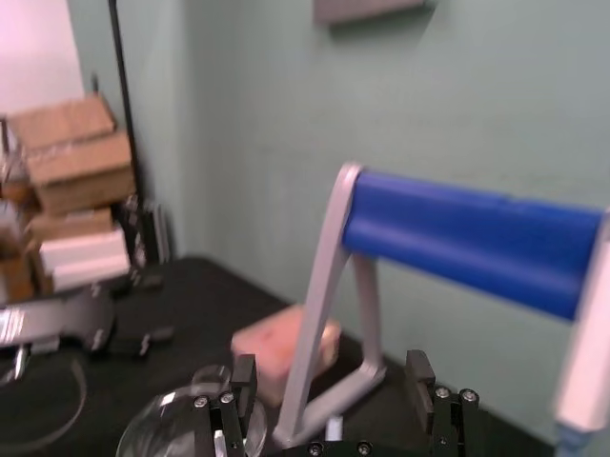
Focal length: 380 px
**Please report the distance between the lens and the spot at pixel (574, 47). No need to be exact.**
~20 inches

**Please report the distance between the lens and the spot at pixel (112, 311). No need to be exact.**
~15 inches

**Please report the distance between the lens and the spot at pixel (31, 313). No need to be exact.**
~14 inches

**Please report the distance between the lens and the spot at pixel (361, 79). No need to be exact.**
~30 inches

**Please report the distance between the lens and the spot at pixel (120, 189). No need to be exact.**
~66 inches

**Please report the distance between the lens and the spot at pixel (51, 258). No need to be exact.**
~58 inches

